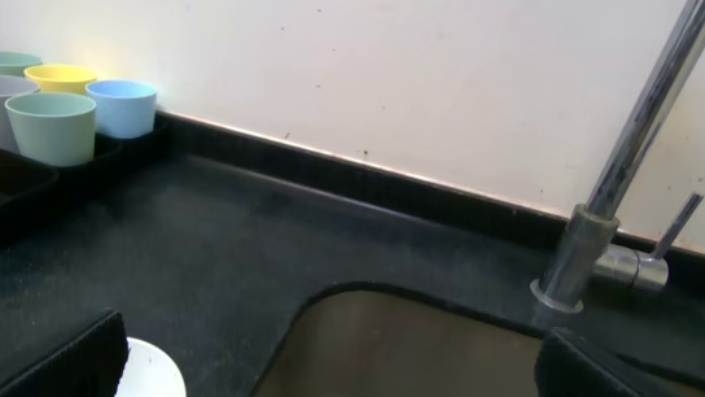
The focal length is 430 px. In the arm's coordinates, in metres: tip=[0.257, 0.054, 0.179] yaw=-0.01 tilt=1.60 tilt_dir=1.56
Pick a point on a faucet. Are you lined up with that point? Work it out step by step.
Faucet: at (587, 258)
Going straight down, the gripper lands: below the picture
Gap right in the picture ≈ 0.237 m
Gap up in the picture ≈ 0.231 m
Picture right, in the arm's axes = (cos(yaw), sin(yaw)) = (cos(-0.01), sin(-0.01)) = (1.000, -0.010)
Picture up, in the arm's axes = (-sin(yaw), cos(yaw)) = (0.010, 1.000)
Move = gap right * picture right + gap up * picture up = 0.237 * (1.000, -0.010) + 0.231 * (0.010, 1.000) = (0.239, 0.229) m
Target = tip + move = (0.257, 0.054) + (0.239, 0.229) = (0.496, 0.283) m
Length of the move = sqrt(0.239^2 + 0.229^2) = 0.331 m
Lined up (within 0.02 m)? 0.331 >= 0.02, so no
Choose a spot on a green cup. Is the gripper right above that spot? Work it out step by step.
Green cup: at (52, 148)
Going straight down, the gripper lands: below the picture
Gap right in the picture ≈ -0.261 m
Gap up in the picture ≈ 0.301 m
Picture right, in the arm's axes = (cos(yaw), sin(yaw)) = (cos(-0.01), sin(-0.01)) = (1.000, -0.010)
Picture up, in the arm's axes = (-sin(yaw), cos(yaw)) = (0.010, 1.000)
Move = gap right * picture right + gap up * picture up = -0.261 * (1.000, -0.010) + 0.301 * (0.010, 1.000) = (-0.258, 0.304) m
Target = tip + move = (0.257, 0.054) + (-0.258, 0.304) = (-0.001, 0.358) m
Length of the move = sqrt((-0.258)^2 + 0.304^2) = 0.399 m
Lined up (within 0.02 m)? 0.399 >= 0.02, so no
